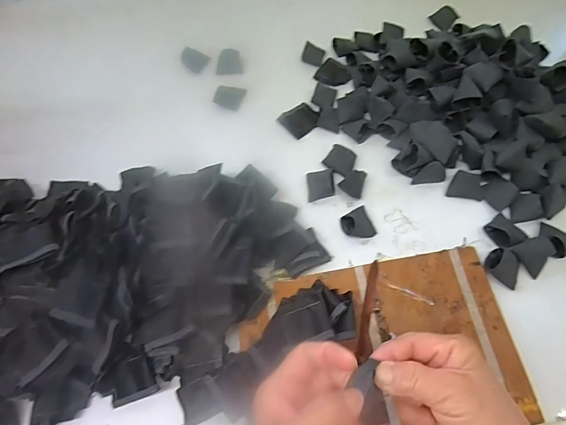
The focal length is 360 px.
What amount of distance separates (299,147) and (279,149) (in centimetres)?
2.9

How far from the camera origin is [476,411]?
0.203 m

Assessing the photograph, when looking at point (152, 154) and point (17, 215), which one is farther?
point (152, 154)

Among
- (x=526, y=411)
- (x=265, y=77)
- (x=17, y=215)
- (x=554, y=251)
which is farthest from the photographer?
(x=265, y=77)

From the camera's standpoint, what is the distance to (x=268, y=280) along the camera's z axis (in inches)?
16.23

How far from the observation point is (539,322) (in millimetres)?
353

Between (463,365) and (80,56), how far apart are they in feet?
2.380

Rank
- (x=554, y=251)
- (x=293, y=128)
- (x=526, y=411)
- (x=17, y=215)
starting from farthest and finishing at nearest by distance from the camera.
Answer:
(x=293, y=128)
(x=17, y=215)
(x=554, y=251)
(x=526, y=411)

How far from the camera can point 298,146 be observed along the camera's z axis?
0.505 m

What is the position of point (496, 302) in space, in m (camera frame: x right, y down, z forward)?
(0.225, 0.095, 0.360)

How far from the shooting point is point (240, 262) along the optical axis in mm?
383

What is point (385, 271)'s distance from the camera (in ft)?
1.294

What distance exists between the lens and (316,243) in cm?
41.8

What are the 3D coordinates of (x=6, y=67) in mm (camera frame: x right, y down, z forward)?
(-466, -246, 667)

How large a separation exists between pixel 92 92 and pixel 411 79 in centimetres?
49.8

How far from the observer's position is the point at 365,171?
1.517 feet

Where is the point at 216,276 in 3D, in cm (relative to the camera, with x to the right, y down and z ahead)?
(-6.6, 6.5, 37.5)

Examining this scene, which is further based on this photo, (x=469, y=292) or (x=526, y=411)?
(x=469, y=292)

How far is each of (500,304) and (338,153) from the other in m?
0.259

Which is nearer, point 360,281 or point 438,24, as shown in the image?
point 360,281

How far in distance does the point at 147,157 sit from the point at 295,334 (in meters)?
0.338

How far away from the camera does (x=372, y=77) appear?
512 mm

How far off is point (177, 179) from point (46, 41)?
46.1cm
